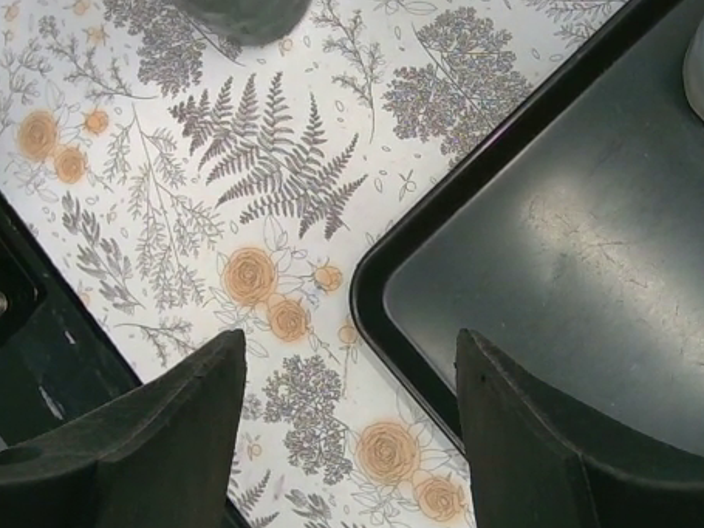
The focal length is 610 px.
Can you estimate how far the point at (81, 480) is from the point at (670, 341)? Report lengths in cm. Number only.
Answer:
34.2
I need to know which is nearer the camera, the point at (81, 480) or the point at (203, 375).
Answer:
point at (81, 480)
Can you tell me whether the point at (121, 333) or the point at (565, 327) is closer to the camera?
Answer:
point at (565, 327)
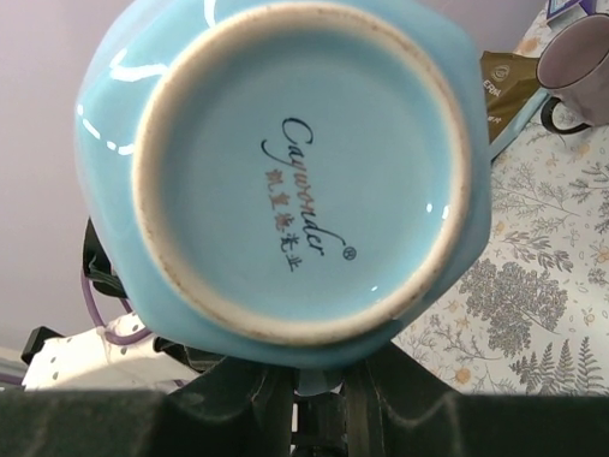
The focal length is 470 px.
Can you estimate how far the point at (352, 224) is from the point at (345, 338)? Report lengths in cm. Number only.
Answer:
1.7
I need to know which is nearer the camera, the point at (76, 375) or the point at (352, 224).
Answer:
point at (352, 224)
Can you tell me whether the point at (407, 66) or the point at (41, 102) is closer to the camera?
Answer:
point at (407, 66)
